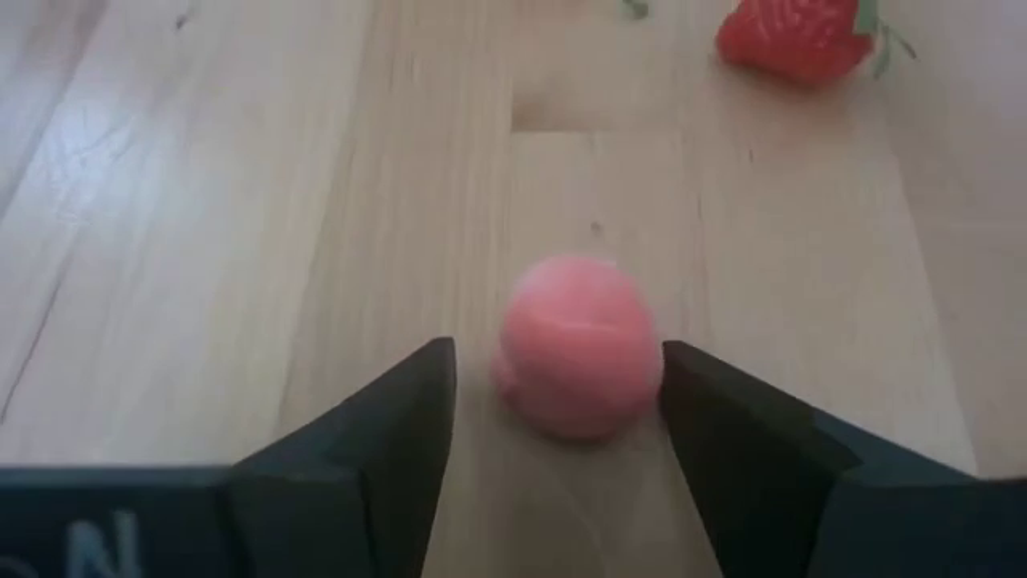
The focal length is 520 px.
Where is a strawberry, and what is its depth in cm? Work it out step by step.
Pixel: (799, 39)
Endpoints: (716, 43), (873, 43)
Apparent size = 873 - 716 = 157 px
Actual size: about 3.6 cm
Distance = focal length * actual size / apparent size = 520 * 3.6 / 157 = 11.9 cm
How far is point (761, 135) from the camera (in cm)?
13.0
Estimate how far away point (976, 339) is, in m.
0.106
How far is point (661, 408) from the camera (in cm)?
10.5
